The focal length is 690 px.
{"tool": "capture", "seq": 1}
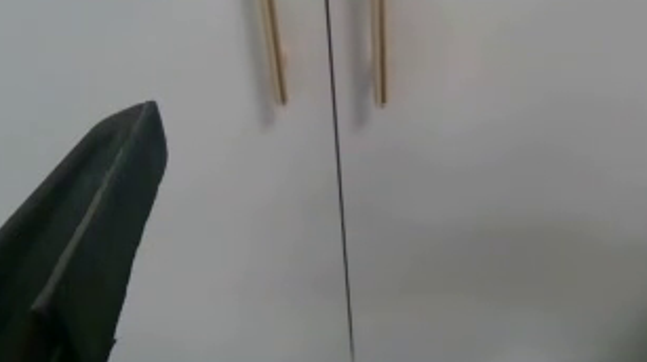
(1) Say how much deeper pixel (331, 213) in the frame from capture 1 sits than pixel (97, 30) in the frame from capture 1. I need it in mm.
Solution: 143 millimeters
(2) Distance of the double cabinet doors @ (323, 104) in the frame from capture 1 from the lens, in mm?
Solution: 611 millimeters
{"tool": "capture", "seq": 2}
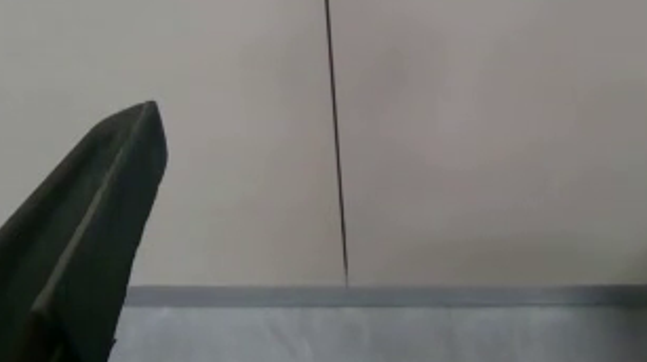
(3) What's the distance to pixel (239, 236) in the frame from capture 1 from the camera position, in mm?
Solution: 746 millimeters
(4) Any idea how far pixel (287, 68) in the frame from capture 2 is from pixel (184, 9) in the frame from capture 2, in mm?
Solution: 97 millimeters
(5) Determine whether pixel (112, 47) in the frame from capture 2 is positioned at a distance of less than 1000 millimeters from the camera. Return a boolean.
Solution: True
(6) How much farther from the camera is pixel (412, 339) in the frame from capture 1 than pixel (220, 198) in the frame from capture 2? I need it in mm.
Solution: 165 millimeters
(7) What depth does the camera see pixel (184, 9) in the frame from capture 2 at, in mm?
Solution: 557 millimeters
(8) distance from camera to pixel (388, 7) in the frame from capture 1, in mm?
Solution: 536 millimeters
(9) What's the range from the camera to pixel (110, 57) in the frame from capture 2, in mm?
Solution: 594 millimeters
